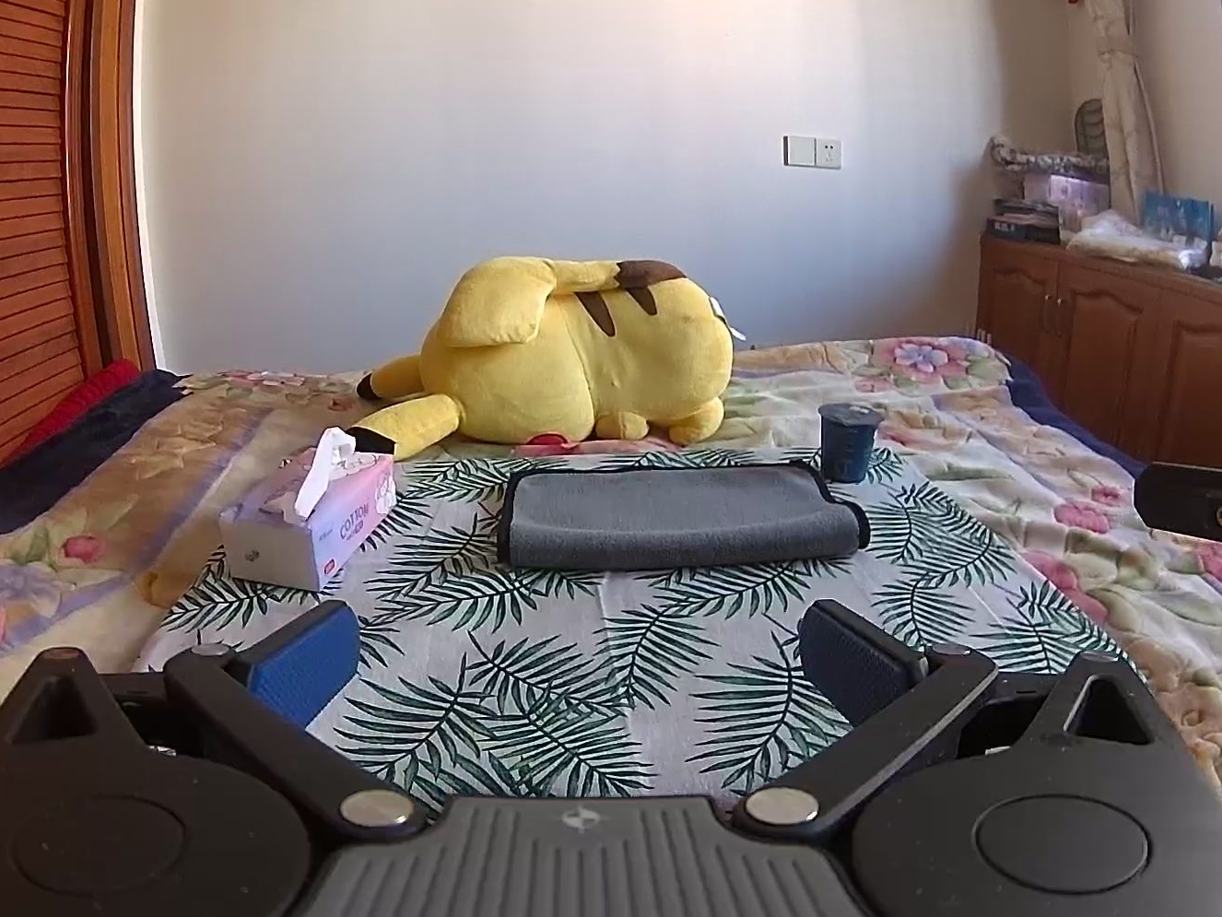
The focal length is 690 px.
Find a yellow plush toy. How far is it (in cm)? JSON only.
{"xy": [534, 347], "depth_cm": 77.2}
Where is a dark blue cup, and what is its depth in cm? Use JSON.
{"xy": [846, 427], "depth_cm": 62.6}
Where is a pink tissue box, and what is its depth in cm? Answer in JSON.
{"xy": [267, 547], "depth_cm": 46.1}
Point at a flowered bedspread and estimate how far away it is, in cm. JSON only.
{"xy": [94, 576], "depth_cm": 46.8}
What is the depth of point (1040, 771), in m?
0.057
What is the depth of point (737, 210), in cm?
171.7
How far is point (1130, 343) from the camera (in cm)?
117.6
